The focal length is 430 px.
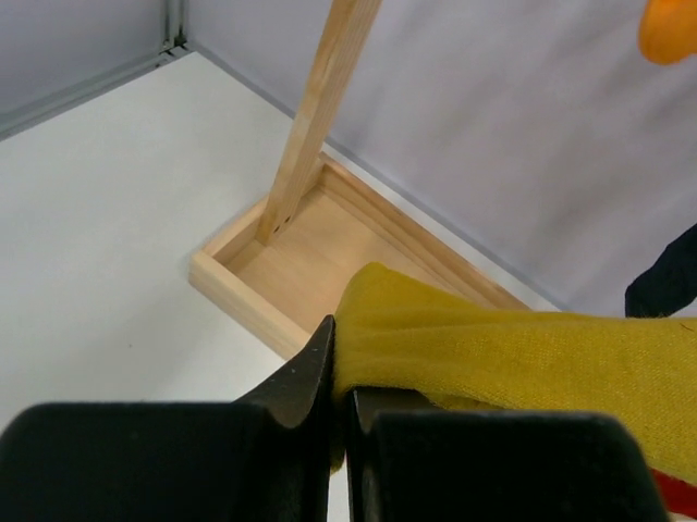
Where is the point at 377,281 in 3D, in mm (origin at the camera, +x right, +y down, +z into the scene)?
(10, 6, 155)

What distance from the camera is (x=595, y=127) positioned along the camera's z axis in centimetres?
48.6

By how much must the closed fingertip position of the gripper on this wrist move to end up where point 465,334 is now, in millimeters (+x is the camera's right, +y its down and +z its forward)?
(30, -4, -53)

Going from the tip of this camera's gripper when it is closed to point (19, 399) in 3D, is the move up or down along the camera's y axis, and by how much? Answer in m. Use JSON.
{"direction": "down", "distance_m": 0.092}

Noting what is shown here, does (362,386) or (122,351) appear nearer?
(362,386)

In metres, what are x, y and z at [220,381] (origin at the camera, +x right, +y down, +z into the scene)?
(-0.124, 0.113, 0.413)

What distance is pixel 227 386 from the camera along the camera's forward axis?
0.41 metres

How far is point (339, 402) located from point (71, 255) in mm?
436

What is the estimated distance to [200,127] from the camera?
1.887 feet

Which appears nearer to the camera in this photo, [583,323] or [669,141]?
[583,323]

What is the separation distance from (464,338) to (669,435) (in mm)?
40

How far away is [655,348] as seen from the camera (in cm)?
8.4

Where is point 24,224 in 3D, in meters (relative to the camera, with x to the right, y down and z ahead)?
(-0.326, -0.040, 0.425)

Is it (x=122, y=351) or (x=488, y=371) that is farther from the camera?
(x=122, y=351)

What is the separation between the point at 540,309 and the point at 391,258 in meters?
0.24

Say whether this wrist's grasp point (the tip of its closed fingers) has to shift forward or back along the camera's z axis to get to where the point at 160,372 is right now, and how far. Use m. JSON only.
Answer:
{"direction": "forward", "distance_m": 0.249}

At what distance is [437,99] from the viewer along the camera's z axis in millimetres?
558

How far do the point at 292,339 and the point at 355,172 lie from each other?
31.5 centimetres

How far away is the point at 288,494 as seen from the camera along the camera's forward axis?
0.05 metres

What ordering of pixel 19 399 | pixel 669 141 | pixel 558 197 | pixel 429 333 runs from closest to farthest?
pixel 429 333 < pixel 19 399 < pixel 669 141 < pixel 558 197

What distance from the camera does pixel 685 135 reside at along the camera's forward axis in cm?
44.8

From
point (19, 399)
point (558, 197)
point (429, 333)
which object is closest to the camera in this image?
point (429, 333)

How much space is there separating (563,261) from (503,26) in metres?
0.33

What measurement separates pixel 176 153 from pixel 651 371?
21.95 inches

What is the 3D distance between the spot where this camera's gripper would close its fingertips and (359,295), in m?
0.01

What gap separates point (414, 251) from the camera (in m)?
0.56

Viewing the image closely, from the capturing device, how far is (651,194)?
0.50 metres
